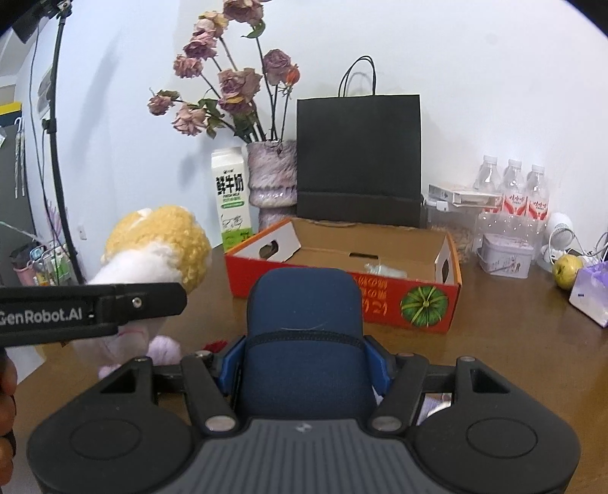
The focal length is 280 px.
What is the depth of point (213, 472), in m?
0.040
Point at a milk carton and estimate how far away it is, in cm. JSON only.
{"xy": [231, 187], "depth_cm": 57.6}
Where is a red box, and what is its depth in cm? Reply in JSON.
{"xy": [421, 301], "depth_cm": 31.4}
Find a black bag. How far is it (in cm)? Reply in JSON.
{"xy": [357, 146], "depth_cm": 49.5}
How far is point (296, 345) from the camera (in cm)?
12.0
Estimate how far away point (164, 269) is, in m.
0.148
